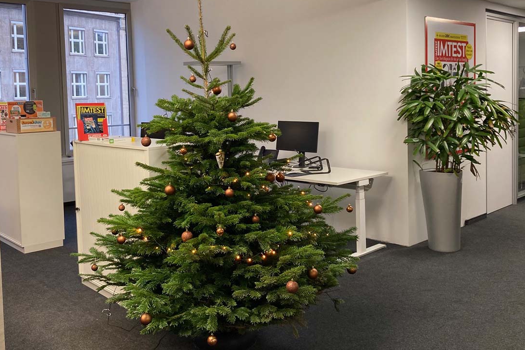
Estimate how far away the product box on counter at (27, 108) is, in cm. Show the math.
Opposite edges: (7, 109), (43, 109)
True size ≈ 35.3 cm
Size in the image = 43 - 7 = 36 px
Focal length ≈ 530 px
Distance = focal length · true size / size in the image = 530 · 35.3 / 36 = 519.7 cm
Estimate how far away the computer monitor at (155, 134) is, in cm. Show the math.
Opposite edges: (140, 128), (165, 131)
True size ≈ 20.8 cm
Size in the image = √((165 - 140)² + (131 - 128)²) = 25 px
Distance = focal length · true size / size in the image = 530 · 20.8 / 25 = 441.0 cm
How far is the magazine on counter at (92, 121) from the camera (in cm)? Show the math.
Opposite edges: (88, 102), (88, 140)
True size ≈ 29.1 cm
Size in the image = 140 - 102 = 38 px
Distance = focal length · true size / size in the image = 530 · 29.1 / 38 = 405.9 cm
